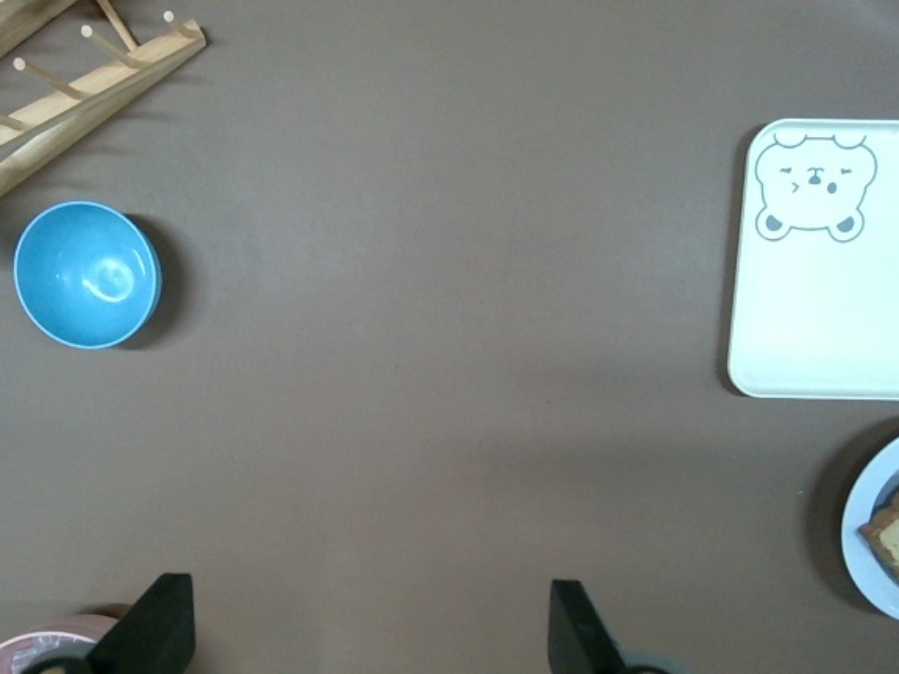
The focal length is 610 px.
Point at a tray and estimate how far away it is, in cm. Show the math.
Position in the image: (820, 272)
Opposite edges: (817, 120), (817, 397)
Size in pixels = 397 - 120 = 277 px
True size ≈ 26.8 cm
Depth = focal length × true size / size in pixels = 610 × 26.8 / 277 = 59.0 cm
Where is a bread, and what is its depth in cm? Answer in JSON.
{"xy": [882, 534], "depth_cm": 58.2}
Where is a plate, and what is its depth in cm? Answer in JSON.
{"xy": [882, 476], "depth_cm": 59.4}
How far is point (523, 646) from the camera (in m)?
0.653
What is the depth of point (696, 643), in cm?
64.9
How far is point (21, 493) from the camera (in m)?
0.640
